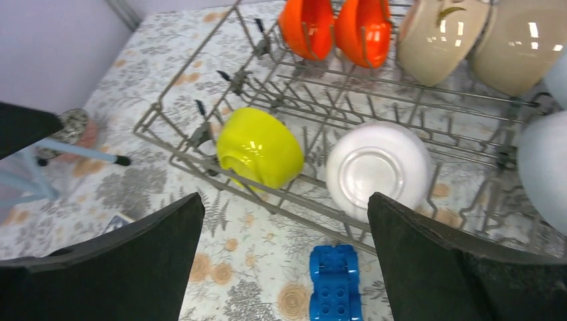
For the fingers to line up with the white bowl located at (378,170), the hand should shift 86 millimeters right.
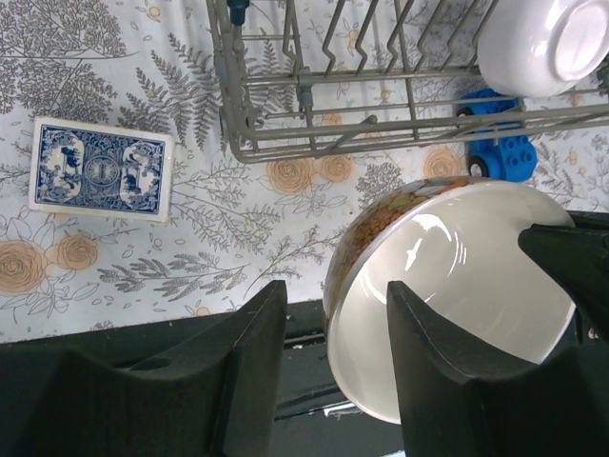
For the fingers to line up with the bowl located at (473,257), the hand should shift 65 millimeters right.
